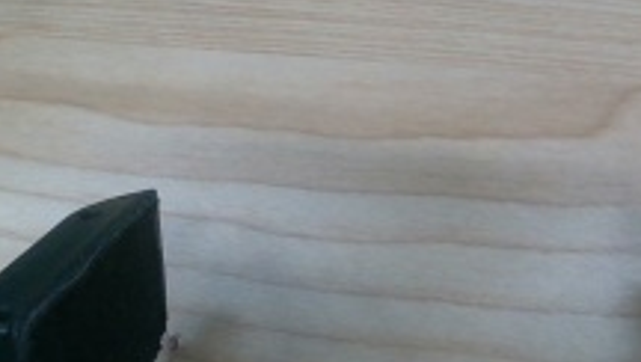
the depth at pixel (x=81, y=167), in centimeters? 12 cm.
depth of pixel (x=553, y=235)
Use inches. 4 in.
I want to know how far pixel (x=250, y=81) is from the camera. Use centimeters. 13 cm.
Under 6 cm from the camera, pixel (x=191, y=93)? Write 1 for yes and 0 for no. 0
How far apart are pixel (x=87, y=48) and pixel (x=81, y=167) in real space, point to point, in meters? 0.03 m.
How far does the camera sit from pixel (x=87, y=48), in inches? 6 in.
